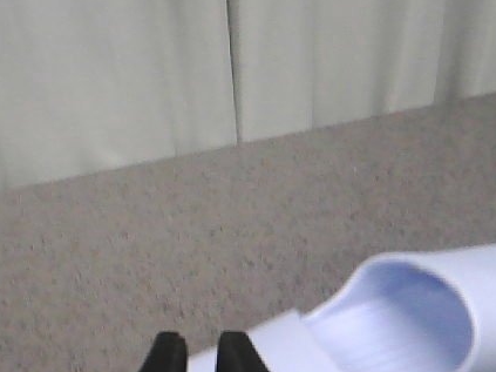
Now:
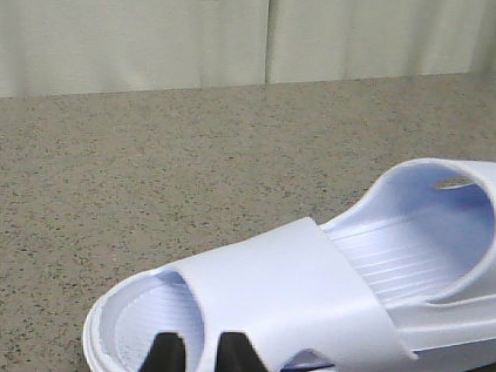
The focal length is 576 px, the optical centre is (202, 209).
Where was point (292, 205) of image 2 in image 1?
[276, 279]
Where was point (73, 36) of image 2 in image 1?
[46, 127]
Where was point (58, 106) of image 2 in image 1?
[38, 195]
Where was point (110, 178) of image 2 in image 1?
[97, 272]
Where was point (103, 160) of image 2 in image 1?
[88, 251]
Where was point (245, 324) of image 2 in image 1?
out of view
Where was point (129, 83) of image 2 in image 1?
[106, 162]
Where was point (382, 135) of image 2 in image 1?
[356, 187]
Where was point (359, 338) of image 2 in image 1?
out of view
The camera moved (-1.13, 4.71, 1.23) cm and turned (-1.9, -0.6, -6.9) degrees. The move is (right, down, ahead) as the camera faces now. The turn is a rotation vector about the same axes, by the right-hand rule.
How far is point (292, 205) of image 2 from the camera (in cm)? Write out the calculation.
In image 1: (276, 279)
Lens distortion: small
Without the rotation = (276, 279) rotated by (1.9, 0.6, 6.9) degrees = (274, 269)
Shift in y = 269 - 205 = 64 px
Pixels from centre = 269 - 209 = 60 px
Depth = (focal length * move down - pixels from centre * move ahead) / shift = (576 * 4.71 - 60 * 1.23) / 64 = (2712.96 - 73.8) / 64 = 2639.16 / 64 = 41.2 cm
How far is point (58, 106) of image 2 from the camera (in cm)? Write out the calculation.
In image 1: (38, 195)
Lens distortion: small
Without the rotation = (38, 195) rotated by (1.9, 0.6, 6.9) degrees = (48, 157)
Shift in y = 157 - 106 = 51 px
Pixels from centre = 157 - 209 = -52 px
Depth = (focal length * move down - pixels from centre * move ahead) / shift = (576 * 4.71 - (-52) * 1.23) / 51 = (2712.96 - (-63.96)) / 51 = 2776.92 / 51 = 54.4 cm
